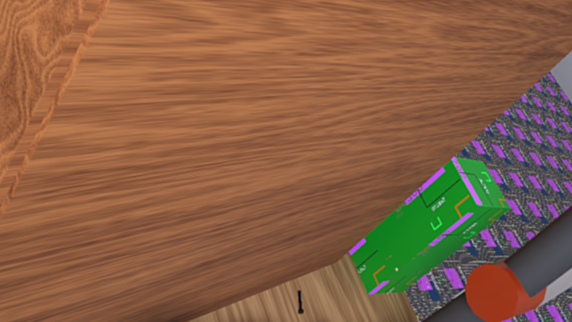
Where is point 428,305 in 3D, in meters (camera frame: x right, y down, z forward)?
(0.424, 0.430, 1.861)

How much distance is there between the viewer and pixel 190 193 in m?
0.369

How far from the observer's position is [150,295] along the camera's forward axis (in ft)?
1.590

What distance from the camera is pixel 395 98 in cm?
42.5

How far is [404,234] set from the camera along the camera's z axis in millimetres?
751

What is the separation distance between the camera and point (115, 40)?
22.7 centimetres

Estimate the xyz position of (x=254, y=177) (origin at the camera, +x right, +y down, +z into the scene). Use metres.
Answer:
(-0.020, 0.010, 0.403)

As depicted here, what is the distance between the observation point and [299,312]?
70.2 centimetres

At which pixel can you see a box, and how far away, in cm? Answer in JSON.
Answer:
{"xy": [429, 227], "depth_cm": 72.2}

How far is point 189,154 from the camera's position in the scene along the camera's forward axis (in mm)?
329

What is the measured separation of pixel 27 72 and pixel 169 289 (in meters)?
0.292

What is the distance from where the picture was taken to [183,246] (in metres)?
0.436
